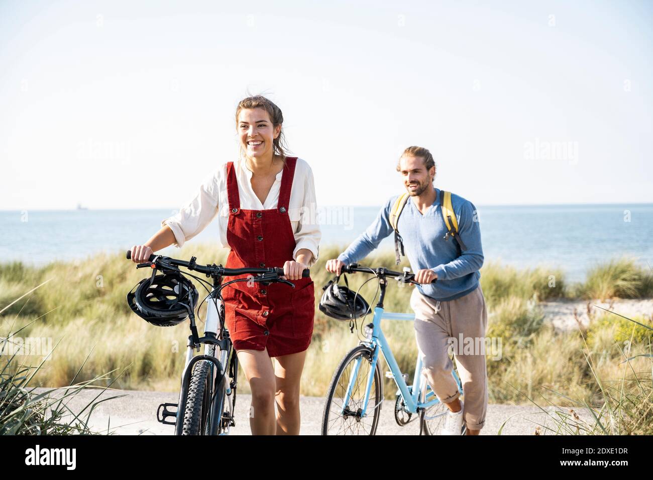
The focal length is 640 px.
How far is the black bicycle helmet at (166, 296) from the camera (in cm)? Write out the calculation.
Edge pixels: (126, 298), (198, 298)
Physical span ≈ 33.9 cm
Span in pixels = 198 - 126 = 72 px
Depth = focal length · physical span / span in pixels = 640 · 33.9 / 72 = 301.3 cm
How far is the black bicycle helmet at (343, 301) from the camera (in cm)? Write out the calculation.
Edge pixels: (324, 285), (362, 317)
Physical span ≈ 32.7 cm
Span in pixels = √((362 - 324)² + (317 - 285)²) = 50 px
Depth = focal length · physical span / span in pixels = 640 · 32.7 / 50 = 418.6 cm
